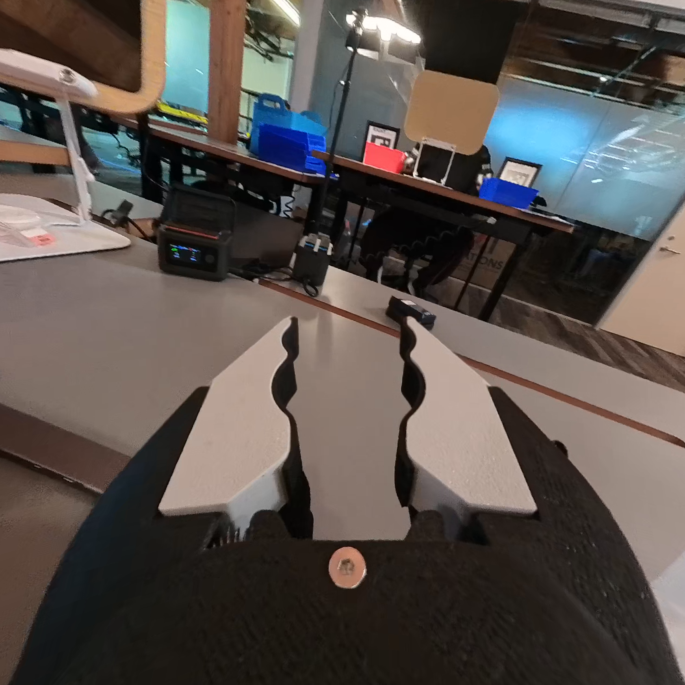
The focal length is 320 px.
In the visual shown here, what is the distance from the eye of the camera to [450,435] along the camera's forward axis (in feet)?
0.25

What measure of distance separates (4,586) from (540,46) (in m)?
4.17

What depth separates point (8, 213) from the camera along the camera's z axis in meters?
0.39

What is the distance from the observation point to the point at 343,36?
125.59 inches

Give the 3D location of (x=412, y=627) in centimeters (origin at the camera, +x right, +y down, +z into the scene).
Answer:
(1.0, 4.0, 4.3)

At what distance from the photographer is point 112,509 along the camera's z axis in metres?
0.06

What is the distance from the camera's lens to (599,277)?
3240 mm

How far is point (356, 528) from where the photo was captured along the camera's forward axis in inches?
6.74

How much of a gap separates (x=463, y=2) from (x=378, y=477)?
4.989 feet

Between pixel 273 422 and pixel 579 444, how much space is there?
32.0cm

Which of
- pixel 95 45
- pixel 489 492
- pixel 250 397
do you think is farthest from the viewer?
pixel 95 45

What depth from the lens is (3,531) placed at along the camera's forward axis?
13.6cm

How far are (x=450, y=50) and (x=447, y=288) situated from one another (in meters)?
2.21

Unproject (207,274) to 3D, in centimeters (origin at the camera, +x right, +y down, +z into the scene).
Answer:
(-16.1, -8.0, 38.6)

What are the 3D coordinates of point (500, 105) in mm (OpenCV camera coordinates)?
(1483, -2203, 2965)

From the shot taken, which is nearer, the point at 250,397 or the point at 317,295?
the point at 250,397

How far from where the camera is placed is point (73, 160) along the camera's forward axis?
1.265 ft

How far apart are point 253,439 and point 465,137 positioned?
1.60 m

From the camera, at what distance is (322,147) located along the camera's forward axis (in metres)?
1.77

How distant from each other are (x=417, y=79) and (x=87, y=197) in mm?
1367

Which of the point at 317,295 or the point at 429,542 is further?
the point at 317,295

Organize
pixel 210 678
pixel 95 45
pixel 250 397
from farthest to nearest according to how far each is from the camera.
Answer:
pixel 95 45
pixel 250 397
pixel 210 678
